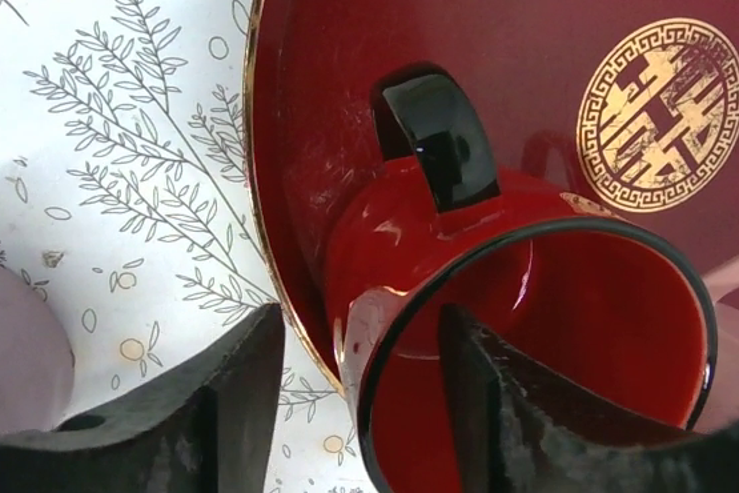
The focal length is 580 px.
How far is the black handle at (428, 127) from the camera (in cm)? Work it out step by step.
Actual span ≈ 2.8 cm
Opposite edges: (411, 79), (456, 208)
Apparent span = √((456 - 411)² + (208 - 79)²) = 137 px
Distance from the camera = focal length × actual span / apparent span = 580 × 2.8 / 137 = 11.9 cm
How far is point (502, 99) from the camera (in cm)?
19.5
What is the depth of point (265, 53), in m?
0.161
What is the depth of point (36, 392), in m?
0.168
